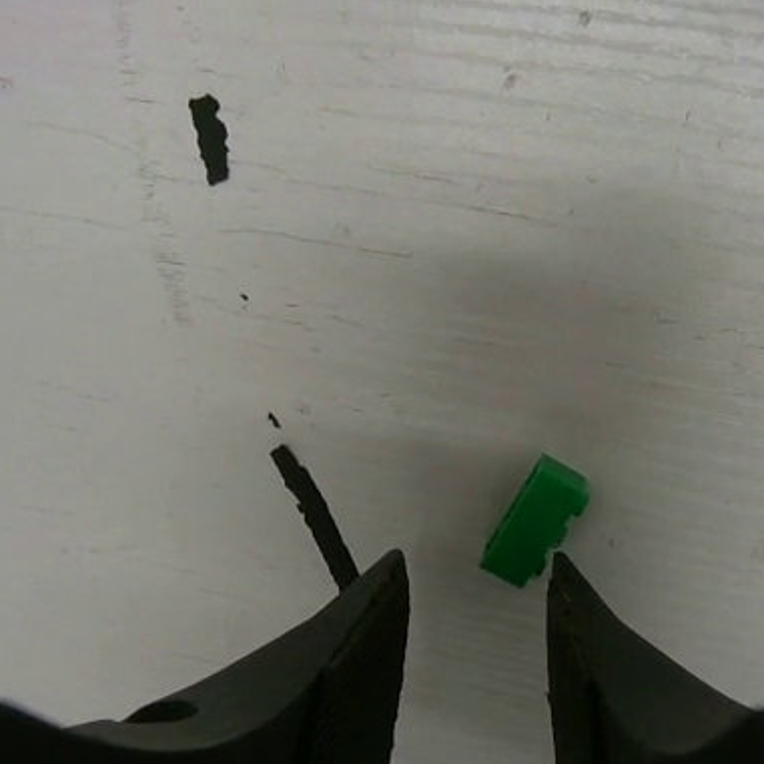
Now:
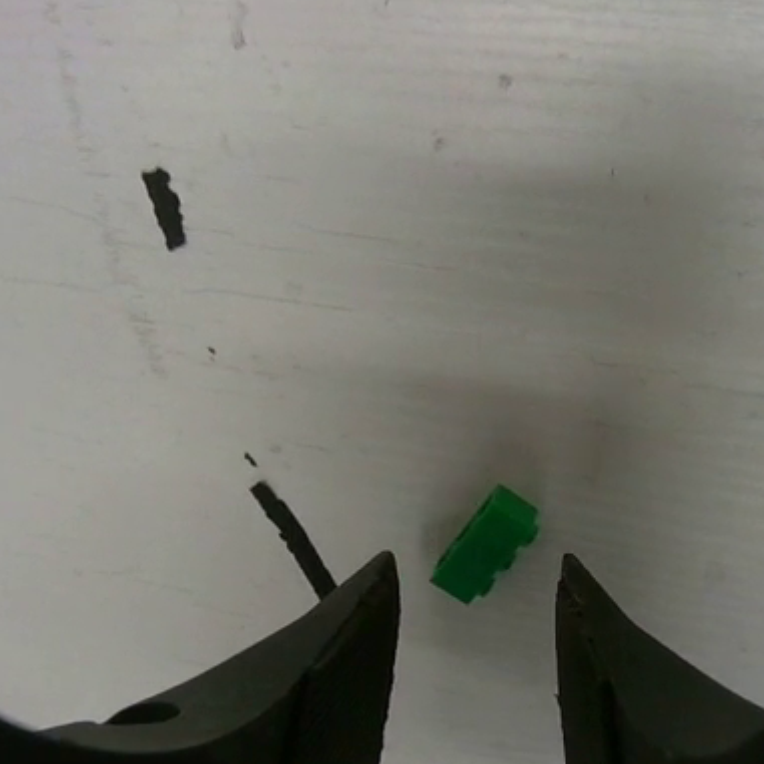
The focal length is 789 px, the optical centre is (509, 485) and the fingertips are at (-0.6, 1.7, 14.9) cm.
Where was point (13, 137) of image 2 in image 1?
[50, 56]
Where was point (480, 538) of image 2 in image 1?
[529, 511]
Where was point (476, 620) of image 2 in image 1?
[517, 606]
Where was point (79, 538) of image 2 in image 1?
[72, 509]
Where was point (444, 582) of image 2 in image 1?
[493, 565]
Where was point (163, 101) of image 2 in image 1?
[221, 23]
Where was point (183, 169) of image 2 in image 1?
[234, 97]
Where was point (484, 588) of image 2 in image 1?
[537, 568]
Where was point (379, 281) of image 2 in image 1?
[433, 226]
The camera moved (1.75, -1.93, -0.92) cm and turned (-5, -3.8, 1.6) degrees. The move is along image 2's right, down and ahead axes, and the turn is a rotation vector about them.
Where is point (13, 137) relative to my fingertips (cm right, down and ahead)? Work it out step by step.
In image 1: (50, 56)
Lens distortion: small
Without the rotation = (50, 56) rotated by (5, 3.8, -1.6) degrees = (83, -7)
Disparity in y = -7 - 137 = -144 px
Pixels from centre = -7 - 485 = -492 px
Depth = (focal length * move down - pixels from centre * move ahead) / disparity = (789 * (-1.93) - (-492) * (-0.92)) / (-144) = (-1522.77 - 452.64) / (-144) = -1975.41 / (-144) = 13.7 cm
Right of the camera ≈ -8.8 cm
Down from the camera ≈ -6.1 cm
From the fingertips = (right, down, depth) - fingertips = (-8.8, -6.1, 13.7) - (-0.6, 1.7, 14.9) = (-8.2, -7.8, -1.2) cm
Is that point where the fingertips would close? no
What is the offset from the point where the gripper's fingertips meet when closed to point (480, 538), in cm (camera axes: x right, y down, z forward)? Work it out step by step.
In image 1: (529, 511)
Lens distortion: small
Without the rotation = (529, 511) rotated by (5, 3.8, -1.6) degrees = (581, 441)
Disparity in x = 581 - 480 = 101 px
Pixels from centre = 581 - 509 = 72 px
Depth = (focal length * move right - pixels from centre * move ahead) / disparity = (789 * 1.75 - 72 * (-0.92)) / 101 = (1380.75 - (-66.24)) / 101 = 1446.99 / 101 = 14.3 cm
Right of the camera = (x - centre x) * depth / focal length = (480 - 509) * 14.3 / 789 = -0.5 cm
Down from the camera = (y - centre y) * depth / focal length = (538 - 485) * 14.3 / 789 = 1.0 cm
From the fingertips = (right, down, depth) - fingertips = (-0.5, 1.0, 14.3) - (-0.6, 1.7, 14.9) = (0.1, -0.7, -0.6) cm
Is that point where the fingertips would close? yes
